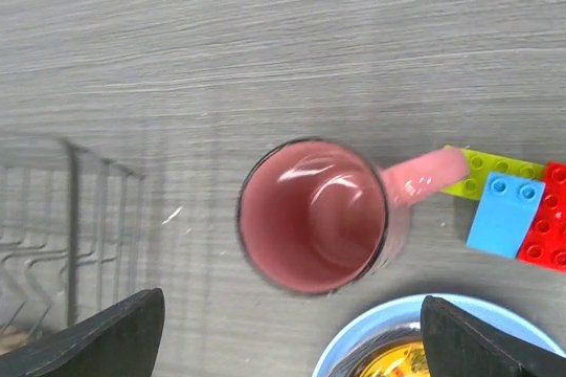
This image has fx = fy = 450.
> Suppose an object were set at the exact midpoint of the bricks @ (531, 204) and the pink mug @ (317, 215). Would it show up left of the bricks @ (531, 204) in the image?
yes
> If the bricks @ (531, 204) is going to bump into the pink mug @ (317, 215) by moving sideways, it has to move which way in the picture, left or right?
left
